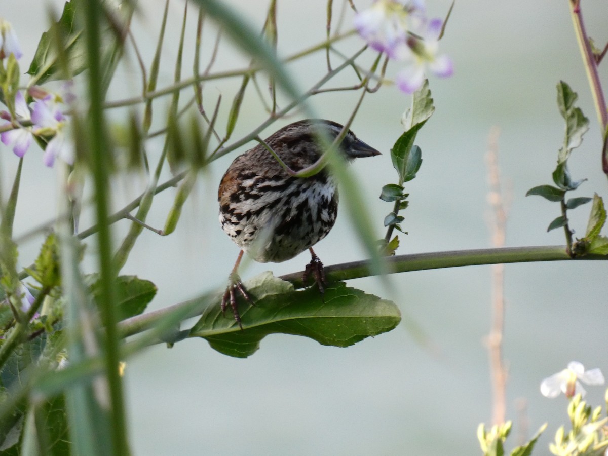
Input: Tell me how far into the scene the thick green branch sits, measured from the camera.
A. 108 millimetres
B. 237 millimetres
C. 517 millimetres
Output: C
Input: Depth reading at the green leaf at column 297, row 316?
A. 560 millimetres
B. 121 millimetres
C. 260 millimetres
D. 1205 millimetres
Output: A
Input: How far does the spot at pixel column 231, row 338 lie from the point of view of this shot?
A. 329 millimetres
B. 571 millimetres
Output: B
Input: How far away from the viewer does the spot at pixel column 98, row 390 sit?
A. 204 millimetres
B. 348 millimetres
Output: B
Input: Guess how far the spot at pixel column 223, row 323 is from the lens.
A. 328 millimetres
B. 557 millimetres
Output: B
Input: What depth would a depth sensor at the camera report for the spot at pixel column 380, row 317?
A. 357 millimetres
B. 543 millimetres
Output: B
